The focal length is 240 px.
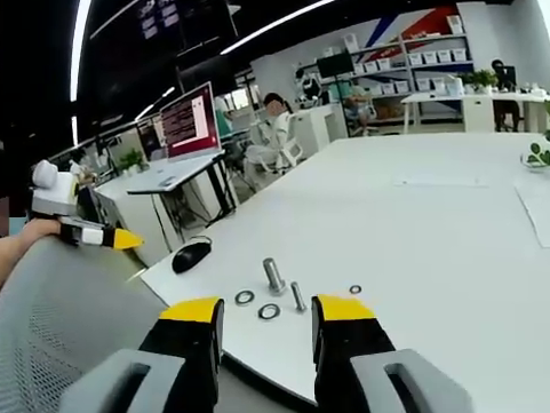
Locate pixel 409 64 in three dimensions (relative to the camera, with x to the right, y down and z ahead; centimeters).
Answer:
(287.3, -285.5, 381.2)

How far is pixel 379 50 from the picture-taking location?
4.145 meters

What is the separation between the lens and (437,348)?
0.207m

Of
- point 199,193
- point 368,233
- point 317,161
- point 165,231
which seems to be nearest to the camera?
point 368,233

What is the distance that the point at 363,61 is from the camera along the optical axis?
4.499m

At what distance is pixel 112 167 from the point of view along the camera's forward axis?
3414 millimetres

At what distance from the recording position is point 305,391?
0.219m

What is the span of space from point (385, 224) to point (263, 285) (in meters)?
0.280

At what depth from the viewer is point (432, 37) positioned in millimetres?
3150

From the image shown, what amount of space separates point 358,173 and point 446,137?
525 mm

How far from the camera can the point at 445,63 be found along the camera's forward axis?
3.284 metres

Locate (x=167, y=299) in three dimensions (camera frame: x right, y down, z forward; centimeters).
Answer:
(-21.6, 19.4, 43.6)

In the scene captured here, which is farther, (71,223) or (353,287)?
(353,287)

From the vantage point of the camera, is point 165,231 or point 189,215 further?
point 189,215

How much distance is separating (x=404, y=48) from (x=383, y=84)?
98.8cm

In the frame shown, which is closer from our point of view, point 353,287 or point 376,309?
point 376,309

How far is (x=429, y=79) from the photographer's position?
370.6 centimetres

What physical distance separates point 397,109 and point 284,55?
2.882 m

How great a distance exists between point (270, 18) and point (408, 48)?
9.671ft

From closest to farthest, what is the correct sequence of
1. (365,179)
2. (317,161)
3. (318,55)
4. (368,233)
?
1. (368,233)
2. (365,179)
3. (317,161)
4. (318,55)

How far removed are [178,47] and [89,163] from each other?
3986 millimetres

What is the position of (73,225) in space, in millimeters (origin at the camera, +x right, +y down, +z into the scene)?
(-275, 32, 248)

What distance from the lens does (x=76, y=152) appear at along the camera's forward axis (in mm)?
3530
